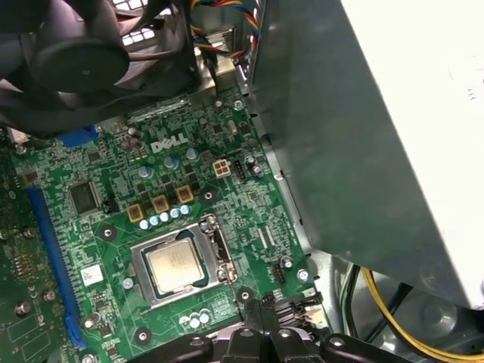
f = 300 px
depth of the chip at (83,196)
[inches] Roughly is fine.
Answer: About 8 inches.
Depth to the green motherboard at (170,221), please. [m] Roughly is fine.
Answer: About 0.21 meters.
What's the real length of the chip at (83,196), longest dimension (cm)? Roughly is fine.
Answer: About 2 centimeters.
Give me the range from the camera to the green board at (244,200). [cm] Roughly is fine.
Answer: About 22 centimeters.
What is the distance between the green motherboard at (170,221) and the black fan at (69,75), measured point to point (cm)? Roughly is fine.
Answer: About 12 centimeters.
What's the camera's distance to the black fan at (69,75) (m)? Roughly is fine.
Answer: About 0.12 meters.
